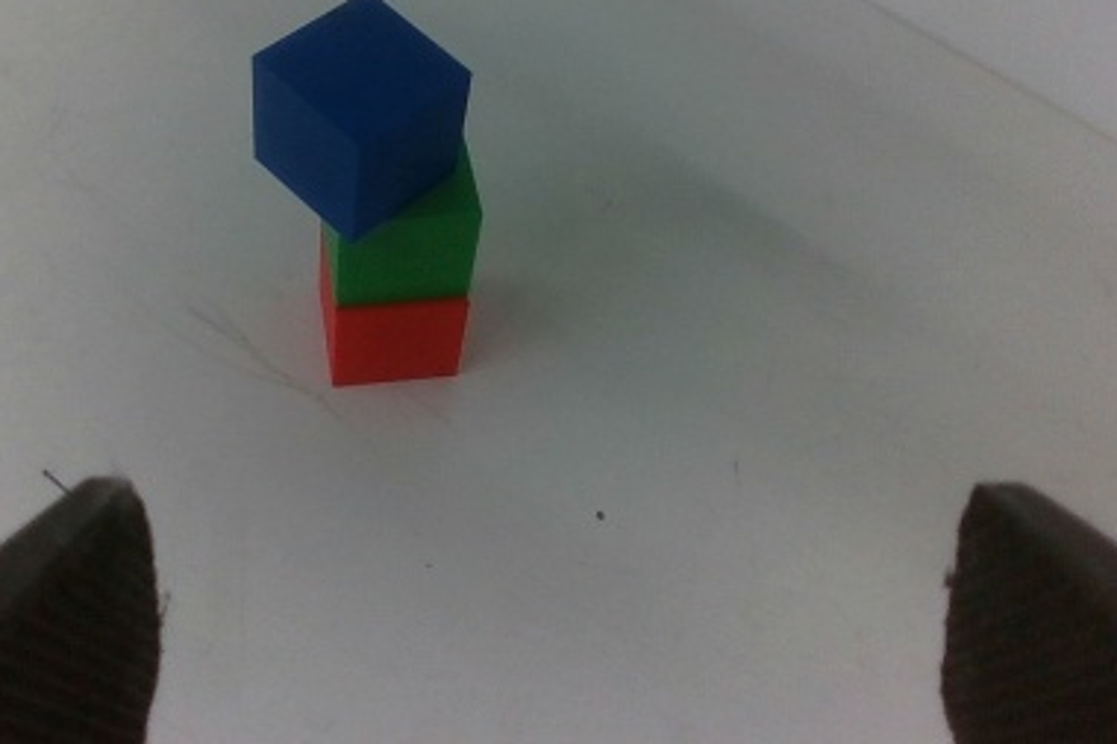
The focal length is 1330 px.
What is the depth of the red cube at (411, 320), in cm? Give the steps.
Actual size ≈ 5.3 cm
Edges: (324, 320), (465, 320)
Size in pixels = 465 − 324 = 141 px
Depth = focal length × actual size / size in pixels = 1330 × 5.3 / 141 = 50.0 cm
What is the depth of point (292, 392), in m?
0.511
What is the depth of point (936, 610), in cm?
49.2
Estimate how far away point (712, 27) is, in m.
0.680
